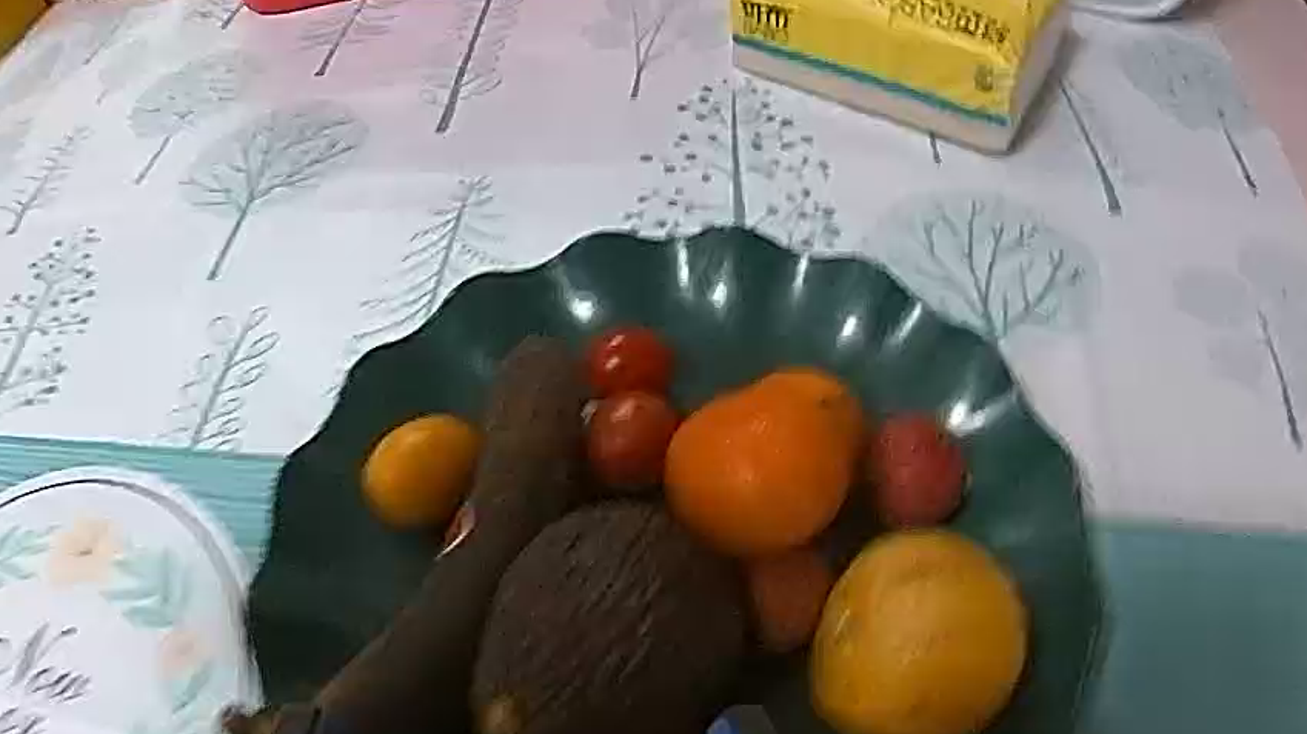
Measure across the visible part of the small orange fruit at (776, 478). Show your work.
True span ≈ 4.3 cm
Opposite edges: (703, 405), (825, 527)
Span in the image = √((825 − 703)² + (527 − 405)²) = 173 px
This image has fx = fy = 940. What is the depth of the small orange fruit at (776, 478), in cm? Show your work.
Distance from the camera = focal length × true span ÷ span in the image = 940 × 4.3 ÷ 173 = 23.4 cm
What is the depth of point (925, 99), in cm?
33.8
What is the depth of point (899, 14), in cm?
32.1
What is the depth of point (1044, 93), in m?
0.353
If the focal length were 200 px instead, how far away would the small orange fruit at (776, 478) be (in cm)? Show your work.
Distance from the camera = focal length × true span ÷ span in the image = 200 × 4.3 ÷ 173 = 5.0 cm
